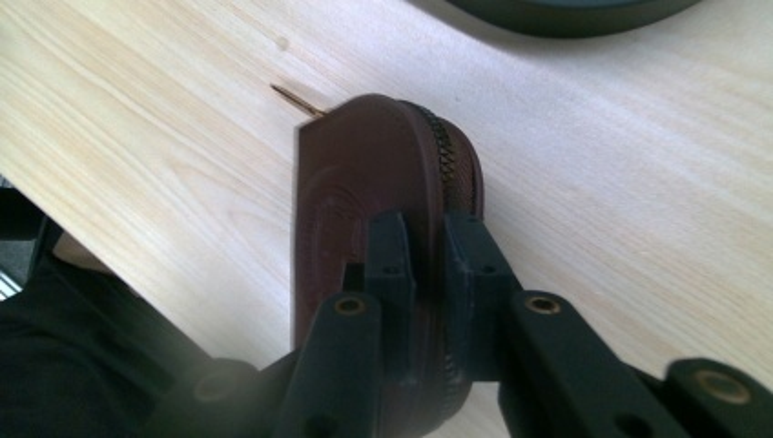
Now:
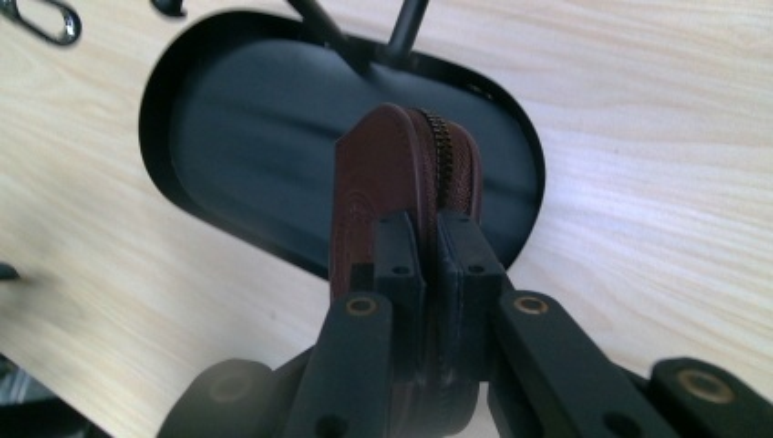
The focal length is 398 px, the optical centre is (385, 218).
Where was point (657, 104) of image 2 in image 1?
out of view
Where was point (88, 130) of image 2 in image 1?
out of view
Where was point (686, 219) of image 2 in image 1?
out of view
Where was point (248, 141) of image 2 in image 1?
out of view
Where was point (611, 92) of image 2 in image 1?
out of view
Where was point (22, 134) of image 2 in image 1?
out of view
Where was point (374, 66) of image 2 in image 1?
out of view
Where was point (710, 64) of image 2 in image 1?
out of view
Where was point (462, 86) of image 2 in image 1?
out of view
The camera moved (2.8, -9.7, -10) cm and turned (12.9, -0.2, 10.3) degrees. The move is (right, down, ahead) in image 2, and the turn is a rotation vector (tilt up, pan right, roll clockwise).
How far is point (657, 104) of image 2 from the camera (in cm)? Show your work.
Same point in image 1: out of view, so can't triangulate
Estimated depth ≈ 23.1 cm
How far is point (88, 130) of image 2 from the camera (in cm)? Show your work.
Same point in image 1: out of view, so can't triangulate
Estimated depth ≈ 34.7 cm
